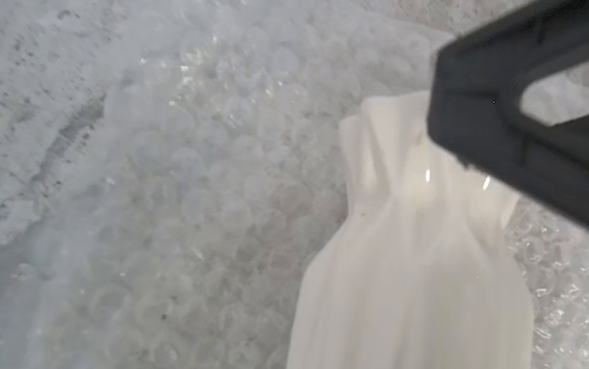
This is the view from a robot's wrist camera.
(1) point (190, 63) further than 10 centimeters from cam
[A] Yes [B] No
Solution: A
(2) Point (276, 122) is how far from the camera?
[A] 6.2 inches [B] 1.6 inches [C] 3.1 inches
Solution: A
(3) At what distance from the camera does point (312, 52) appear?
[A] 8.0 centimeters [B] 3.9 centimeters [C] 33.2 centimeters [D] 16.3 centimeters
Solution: D
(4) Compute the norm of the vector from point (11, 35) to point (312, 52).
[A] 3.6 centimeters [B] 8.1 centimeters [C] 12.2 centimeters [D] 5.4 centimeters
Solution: B
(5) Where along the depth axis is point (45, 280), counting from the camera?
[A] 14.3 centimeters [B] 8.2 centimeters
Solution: A
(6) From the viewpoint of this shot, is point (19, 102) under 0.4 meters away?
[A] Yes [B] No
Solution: A
